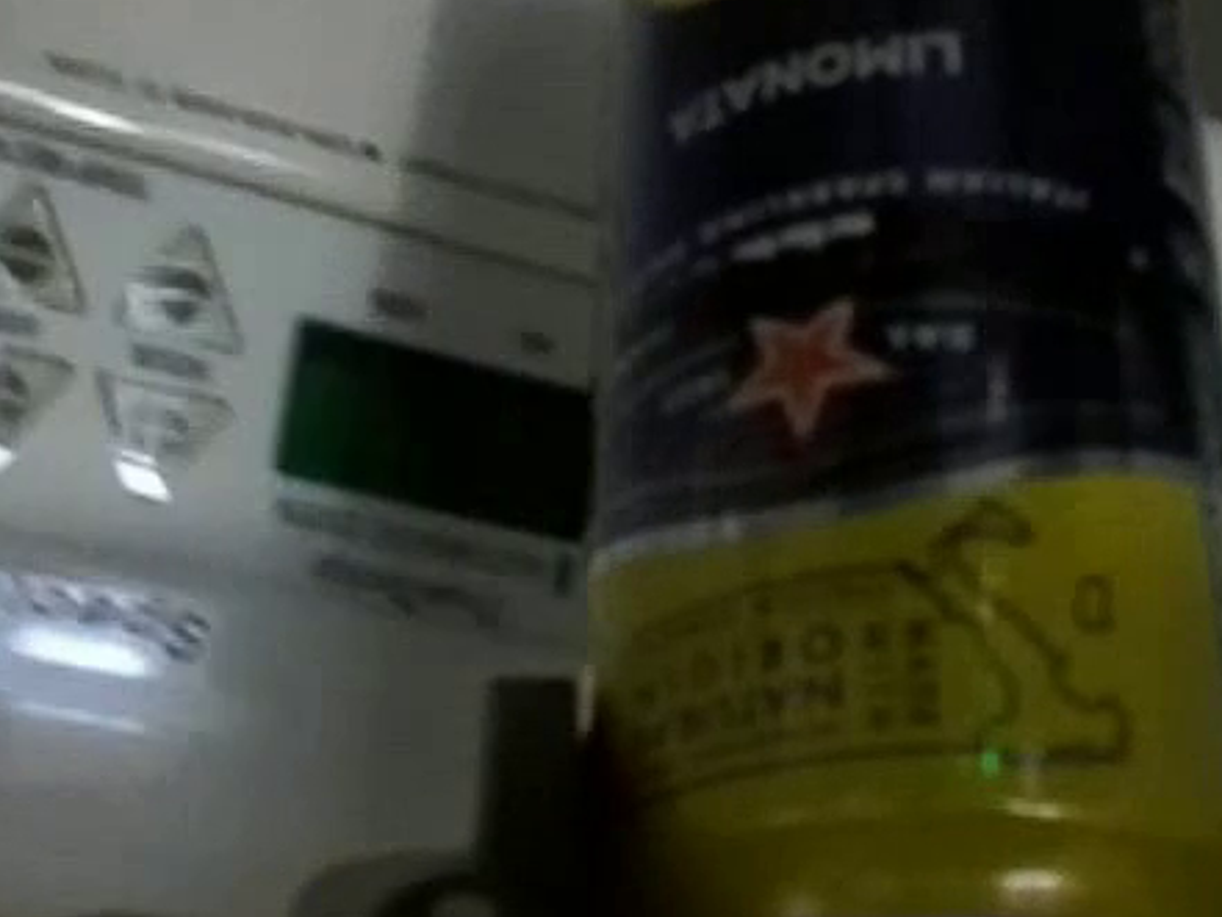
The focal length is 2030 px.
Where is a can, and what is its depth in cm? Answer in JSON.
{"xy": [932, 635], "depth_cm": 14.7}
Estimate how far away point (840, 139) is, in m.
0.167
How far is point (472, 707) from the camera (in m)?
0.269
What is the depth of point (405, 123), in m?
0.278
